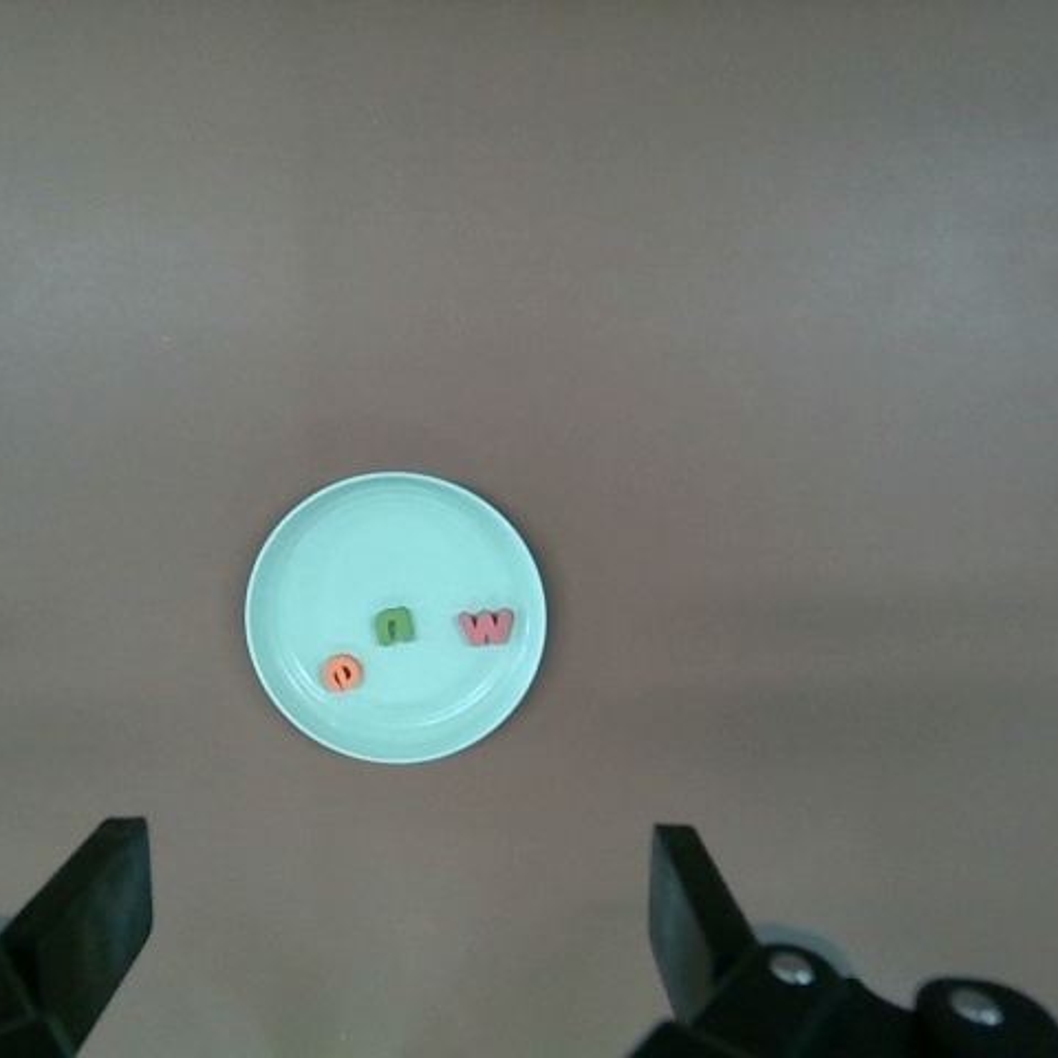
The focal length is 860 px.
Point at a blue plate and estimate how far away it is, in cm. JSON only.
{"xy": [386, 574], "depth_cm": 57.7}
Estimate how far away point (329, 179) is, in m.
0.540
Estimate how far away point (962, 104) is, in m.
0.530
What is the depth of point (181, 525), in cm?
57.7
